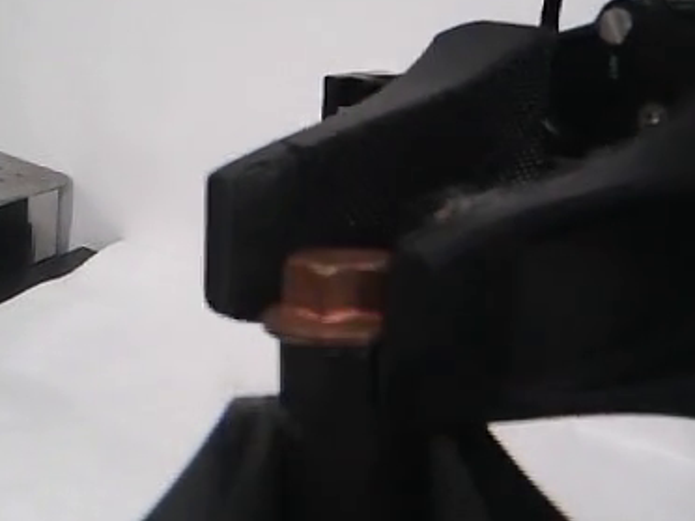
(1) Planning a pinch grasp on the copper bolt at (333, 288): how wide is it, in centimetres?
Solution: 1.2 centimeters
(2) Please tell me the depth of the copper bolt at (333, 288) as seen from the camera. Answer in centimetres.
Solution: 10.4 centimeters
